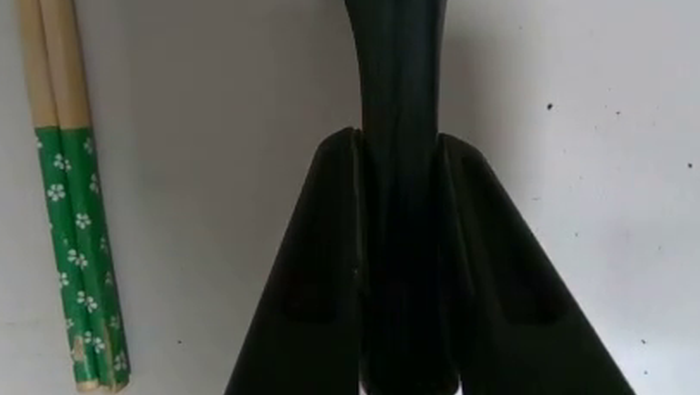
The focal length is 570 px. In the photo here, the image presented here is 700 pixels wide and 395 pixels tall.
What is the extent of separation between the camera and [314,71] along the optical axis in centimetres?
15.2

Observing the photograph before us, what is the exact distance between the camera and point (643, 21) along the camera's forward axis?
0.510 ft

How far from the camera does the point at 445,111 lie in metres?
0.155

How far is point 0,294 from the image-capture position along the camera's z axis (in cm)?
16.0

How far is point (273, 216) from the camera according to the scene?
0.525 ft

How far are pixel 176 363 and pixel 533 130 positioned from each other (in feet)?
0.401

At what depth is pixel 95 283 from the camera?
0.499 ft

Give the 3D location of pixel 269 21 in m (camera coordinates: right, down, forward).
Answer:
(-0.022, -0.048, 0.150)

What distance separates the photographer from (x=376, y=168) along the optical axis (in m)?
0.117

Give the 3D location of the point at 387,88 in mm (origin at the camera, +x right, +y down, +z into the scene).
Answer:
(7, -22, 112)

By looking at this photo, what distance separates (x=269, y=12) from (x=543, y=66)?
7.7cm

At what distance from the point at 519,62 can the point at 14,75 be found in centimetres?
13.7

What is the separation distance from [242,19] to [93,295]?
84mm

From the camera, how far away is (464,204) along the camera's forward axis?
10.5 cm
